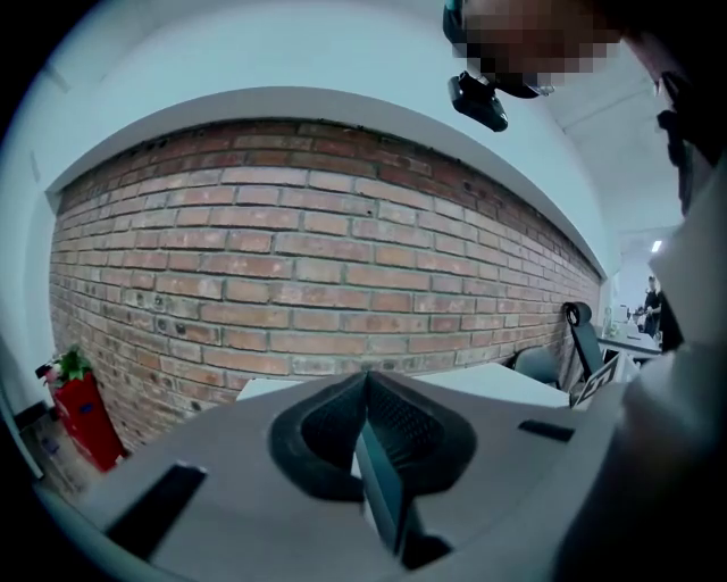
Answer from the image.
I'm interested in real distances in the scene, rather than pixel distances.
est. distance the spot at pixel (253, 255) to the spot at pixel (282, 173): 22 centimeters
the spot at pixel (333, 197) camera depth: 39 centimeters
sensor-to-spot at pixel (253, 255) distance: 35 centimeters
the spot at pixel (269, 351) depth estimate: 36 centimeters
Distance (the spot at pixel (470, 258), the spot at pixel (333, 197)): 44 centimeters
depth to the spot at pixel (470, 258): 49 centimeters
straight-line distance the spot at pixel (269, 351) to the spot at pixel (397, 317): 32 centimeters
